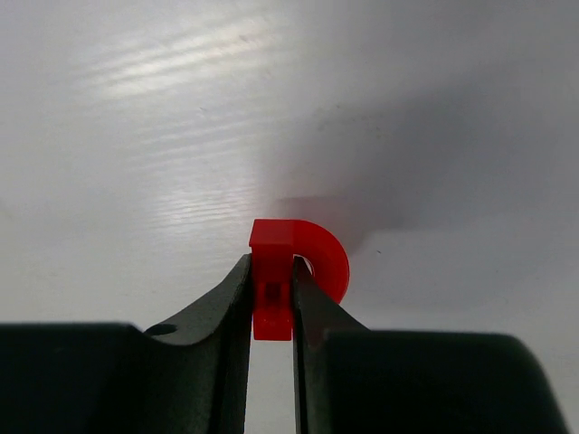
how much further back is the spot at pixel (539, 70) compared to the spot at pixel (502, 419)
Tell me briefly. By about 9.4 centimeters.
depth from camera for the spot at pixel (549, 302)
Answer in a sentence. That's 16.8 centimeters.
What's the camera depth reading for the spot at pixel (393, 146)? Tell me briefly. Maybe 14.1 centimeters.
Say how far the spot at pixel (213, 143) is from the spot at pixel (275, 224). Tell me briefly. ~4.4 centimeters
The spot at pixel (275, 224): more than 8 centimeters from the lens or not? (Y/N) Y
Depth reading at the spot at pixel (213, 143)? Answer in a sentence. Its depth is about 14.7 centimeters.
